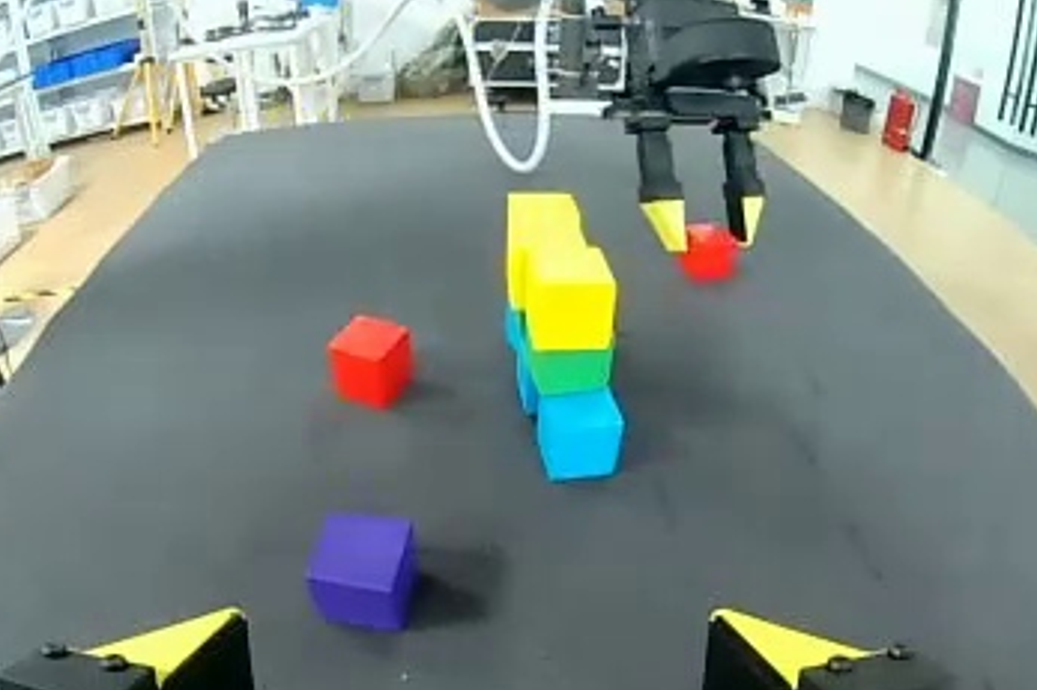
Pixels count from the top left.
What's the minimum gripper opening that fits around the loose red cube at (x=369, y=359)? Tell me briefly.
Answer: Approximately 0.041m.
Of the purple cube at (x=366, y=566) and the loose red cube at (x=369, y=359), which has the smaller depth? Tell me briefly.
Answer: Looks like the purple cube.
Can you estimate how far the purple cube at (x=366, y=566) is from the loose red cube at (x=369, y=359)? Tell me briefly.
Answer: About 0.116m.
